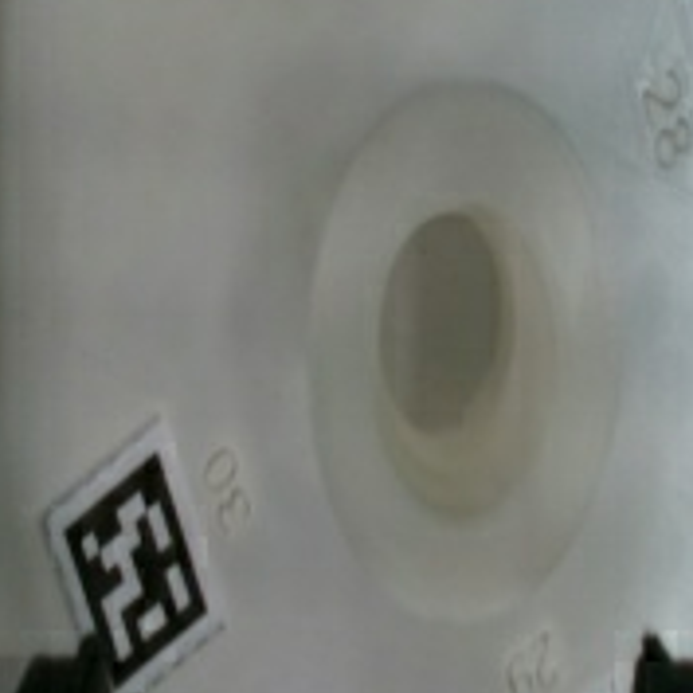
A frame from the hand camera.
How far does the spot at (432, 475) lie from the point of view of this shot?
9.2 centimeters
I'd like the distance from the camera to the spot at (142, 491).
11.5 centimeters
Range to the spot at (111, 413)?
11.4 centimeters
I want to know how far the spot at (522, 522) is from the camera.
8.9 centimeters
